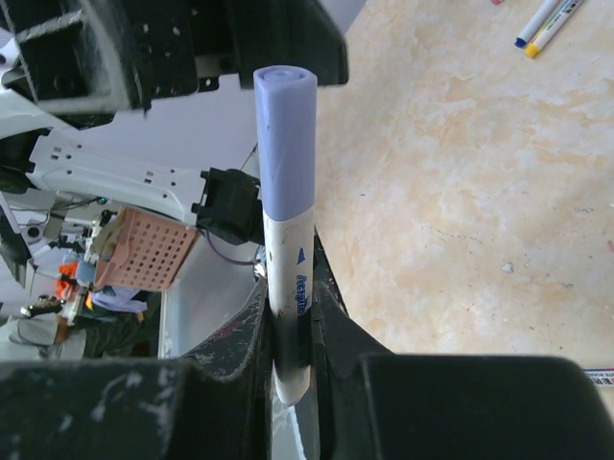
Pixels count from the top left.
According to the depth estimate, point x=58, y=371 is 0.03 m from the camera.
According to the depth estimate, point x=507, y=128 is 0.33 m from the camera.
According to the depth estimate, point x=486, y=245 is 0.31 m from the camera.
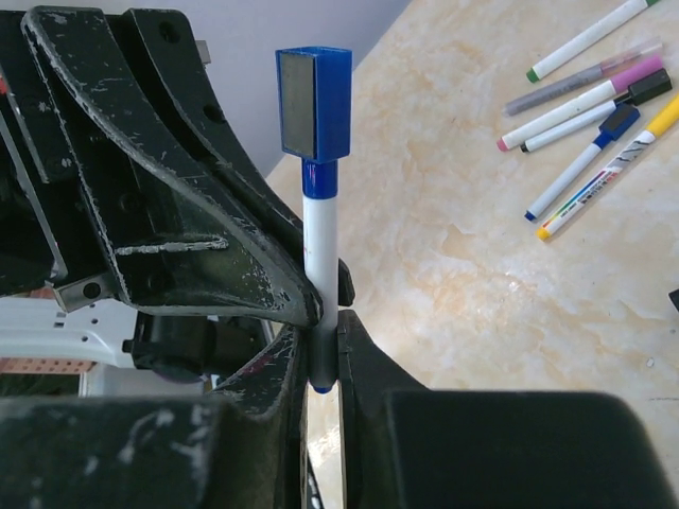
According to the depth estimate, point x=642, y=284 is 0.27 m from the camera.
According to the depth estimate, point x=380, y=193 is 0.46 m from the camera.
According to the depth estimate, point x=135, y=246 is 0.14 m from the camera.
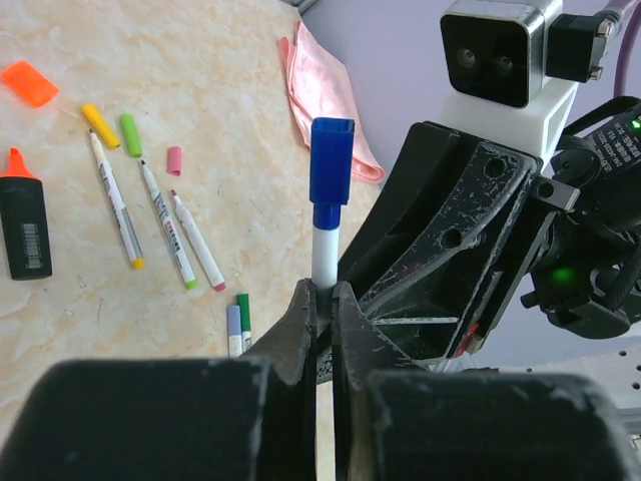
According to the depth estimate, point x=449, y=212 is 0.16 m from the camera.
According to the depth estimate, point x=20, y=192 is 0.28 m from the camera.
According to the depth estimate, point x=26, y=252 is 0.27 m from the camera.
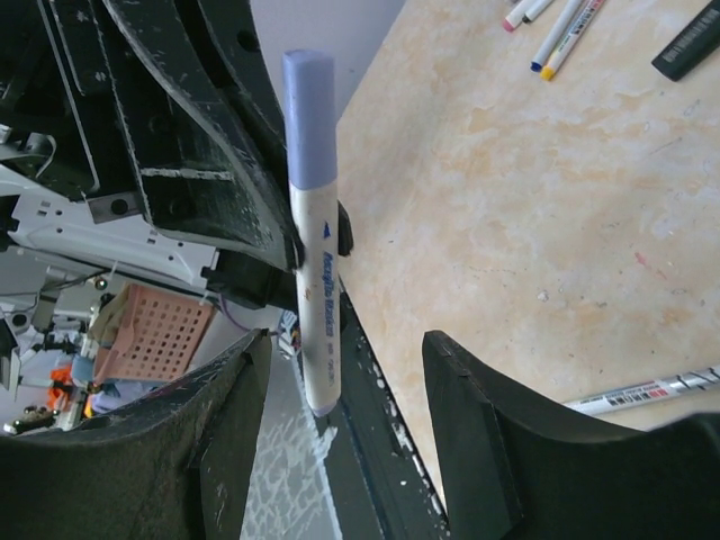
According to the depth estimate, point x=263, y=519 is 0.53 m from the camera.
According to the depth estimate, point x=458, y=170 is 0.43 m from the camera.
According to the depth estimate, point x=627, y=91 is 0.31 m from the camera.
